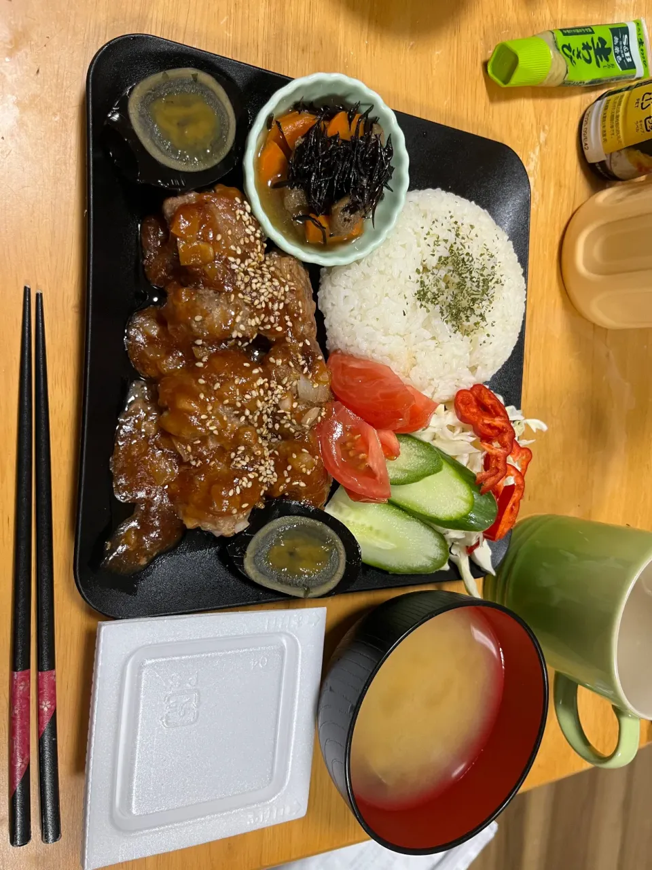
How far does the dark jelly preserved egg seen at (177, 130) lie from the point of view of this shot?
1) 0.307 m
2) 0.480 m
1) 0.307 m

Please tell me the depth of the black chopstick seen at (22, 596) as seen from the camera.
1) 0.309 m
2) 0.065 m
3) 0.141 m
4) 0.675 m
1) 0.309 m

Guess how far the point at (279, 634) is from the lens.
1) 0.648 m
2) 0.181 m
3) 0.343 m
3) 0.343 m

